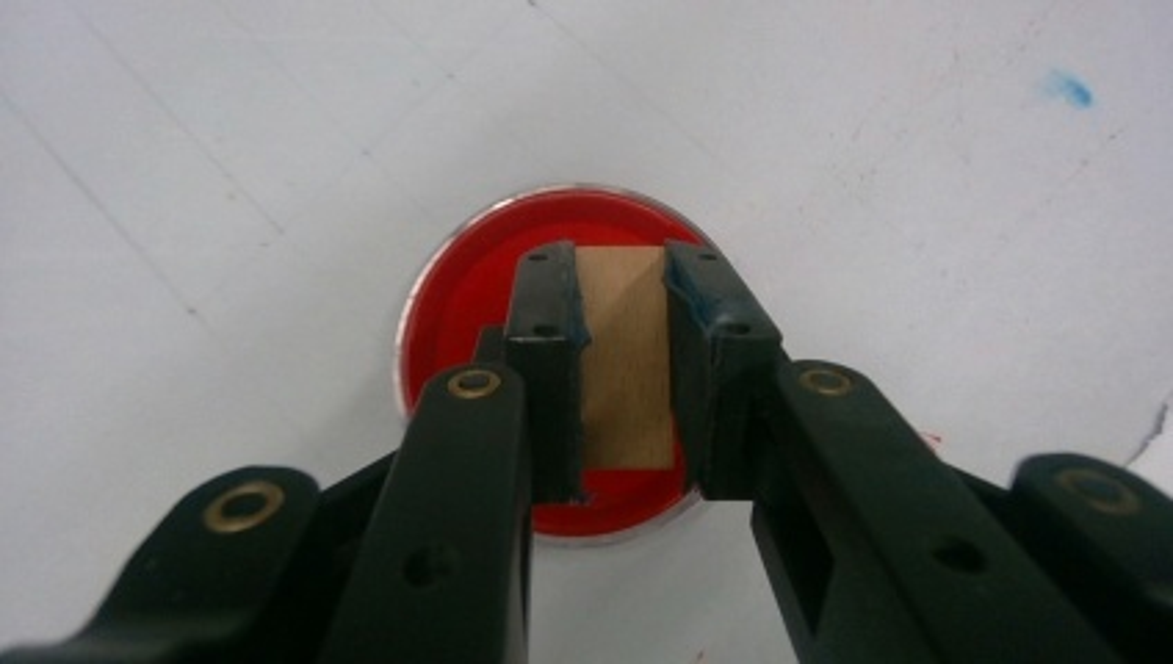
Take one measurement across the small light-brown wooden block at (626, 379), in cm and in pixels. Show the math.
True span: about 3.8 cm
Opposite edges: (621, 248), (630, 472)
Apparent span = sqrt((630 - 621)^2 + (472 - 248)^2) = 224 px
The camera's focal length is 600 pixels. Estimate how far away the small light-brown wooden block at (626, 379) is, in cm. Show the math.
Depth = focal length * true span / apparent span = 600 * 3.8 / 224 = 10.2 cm
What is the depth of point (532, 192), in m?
0.14
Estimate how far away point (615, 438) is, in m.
0.10
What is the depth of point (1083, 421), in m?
0.14
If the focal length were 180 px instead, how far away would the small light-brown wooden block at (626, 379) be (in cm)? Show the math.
Depth = focal length * true span / apparent span = 180 * 3.8 / 224 = 3.1 cm
